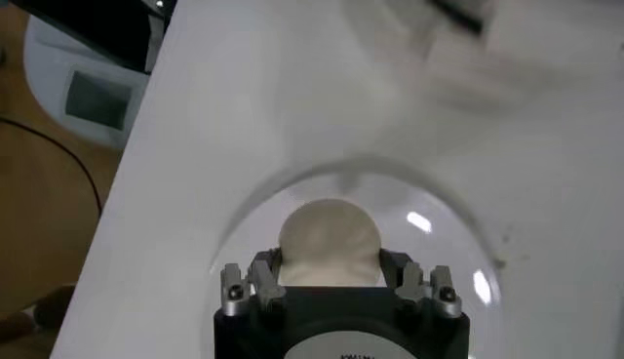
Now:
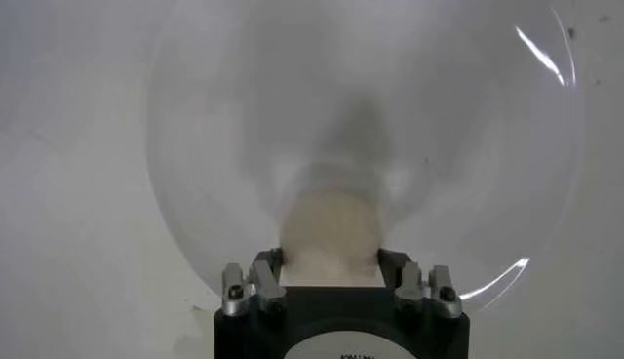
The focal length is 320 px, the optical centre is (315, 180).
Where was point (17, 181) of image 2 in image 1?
[98, 314]
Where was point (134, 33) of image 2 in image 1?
[206, 222]
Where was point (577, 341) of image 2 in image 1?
out of view
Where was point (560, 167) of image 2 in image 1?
out of view
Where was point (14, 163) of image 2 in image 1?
[100, 300]
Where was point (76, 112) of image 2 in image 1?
[153, 270]
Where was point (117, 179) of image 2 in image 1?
[170, 322]
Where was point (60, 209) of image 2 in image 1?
[123, 339]
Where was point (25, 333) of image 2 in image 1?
out of view
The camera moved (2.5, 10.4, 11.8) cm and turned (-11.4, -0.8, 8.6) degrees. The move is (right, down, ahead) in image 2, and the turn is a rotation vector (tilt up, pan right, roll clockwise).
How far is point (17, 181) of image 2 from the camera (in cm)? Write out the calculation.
Match in image 1: (98, 314)
Lens distortion: small
Corrected for the turn = (98, 314) rotated by (11.4, 0.8, -8.6) degrees = (135, 271)
Parallax in x = 135 - 17 = 118 px
Pixels from centre = 135 - 315 = -180 px
Depth = (focal length * move right - pixels from centre * move ahead) / parallax = (320 * 2.5 - (-180) * 11.8) / 118 = (800 - (-2124)) / 118 = 2924 / 118 = 24.8 cm
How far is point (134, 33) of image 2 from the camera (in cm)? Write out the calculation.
Match in image 1: (206, 222)
Lens distortion: small
Corrected for the turn = (206, 222) rotated by (11.4, 0.8, -8.6) degrees = (215, 174)
Parallax in y = 174 - 33 = 141 px
Pixels from centre = 174 - 180 = -6 px
Depth = (focal length * move down - pixels from centre * move ahead) / parallax = (320 * 10.4 - (-6) * 11.8) / 141 = (3328 - (-70.8)) / 141 = 3398.8 / 141 = 24.1 cm
